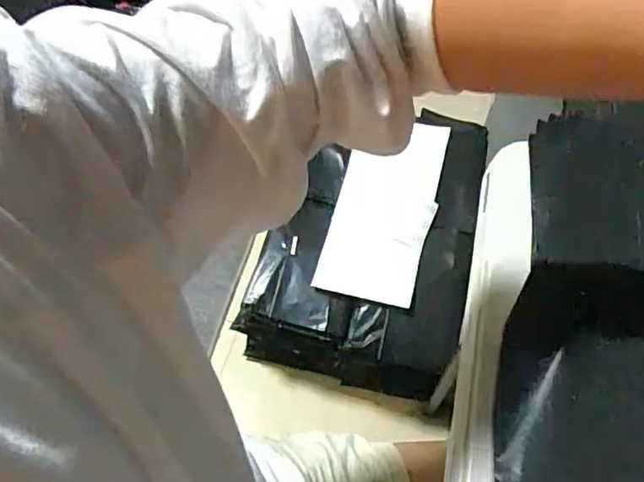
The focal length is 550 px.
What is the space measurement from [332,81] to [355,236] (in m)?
0.761

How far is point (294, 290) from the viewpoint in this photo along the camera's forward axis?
1025 mm

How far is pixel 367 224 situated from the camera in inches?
40.32

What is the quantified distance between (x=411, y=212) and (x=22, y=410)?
0.880 m

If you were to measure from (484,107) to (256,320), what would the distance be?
0.673 m

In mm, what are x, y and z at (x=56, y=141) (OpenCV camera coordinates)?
(-108, -40, 222)

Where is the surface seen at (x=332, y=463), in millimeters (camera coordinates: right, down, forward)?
(12, 240, 588)

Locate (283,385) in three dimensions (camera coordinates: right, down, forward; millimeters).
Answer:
(-82, 307, 1160)

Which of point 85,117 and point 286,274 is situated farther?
point 286,274

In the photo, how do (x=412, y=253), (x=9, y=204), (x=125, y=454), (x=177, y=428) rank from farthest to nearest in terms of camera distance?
(x=412, y=253), (x=177, y=428), (x=125, y=454), (x=9, y=204)

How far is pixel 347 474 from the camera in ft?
1.890

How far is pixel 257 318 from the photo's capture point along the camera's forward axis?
1.028 metres

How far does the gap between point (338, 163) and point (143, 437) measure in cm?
91.4

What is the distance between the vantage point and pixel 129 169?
0.246 meters

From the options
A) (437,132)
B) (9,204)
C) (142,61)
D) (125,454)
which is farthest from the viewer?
(437,132)

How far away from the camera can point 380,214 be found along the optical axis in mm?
1033

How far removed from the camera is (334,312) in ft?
3.296

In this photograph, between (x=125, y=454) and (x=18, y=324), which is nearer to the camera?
(x=18, y=324)

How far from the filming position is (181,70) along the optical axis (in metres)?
0.243

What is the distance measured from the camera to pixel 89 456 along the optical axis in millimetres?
247

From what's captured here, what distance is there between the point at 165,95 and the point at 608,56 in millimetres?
190

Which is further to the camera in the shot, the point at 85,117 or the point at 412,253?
the point at 412,253

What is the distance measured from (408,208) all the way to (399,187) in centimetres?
4.5
